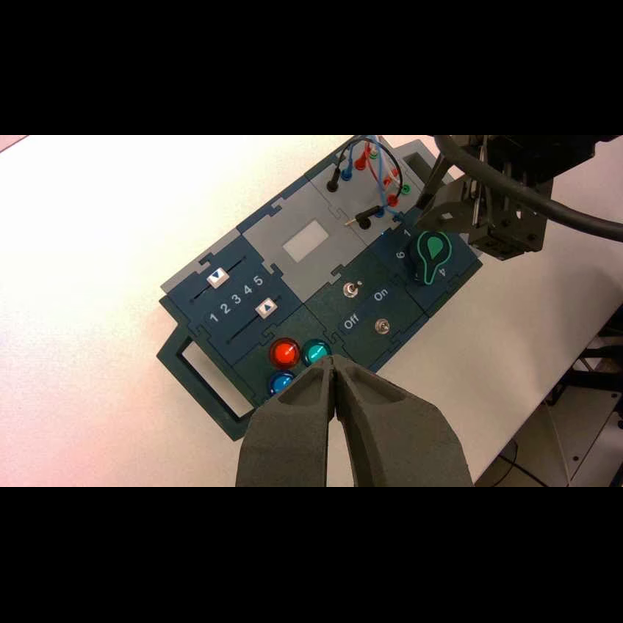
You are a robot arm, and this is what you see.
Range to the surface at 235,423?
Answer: about 0.320 m
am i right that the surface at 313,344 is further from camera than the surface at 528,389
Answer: nope
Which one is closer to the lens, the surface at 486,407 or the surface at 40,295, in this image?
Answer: the surface at 40,295
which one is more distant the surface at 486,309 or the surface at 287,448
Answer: the surface at 486,309
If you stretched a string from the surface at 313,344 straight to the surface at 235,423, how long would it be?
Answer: about 0.112 m
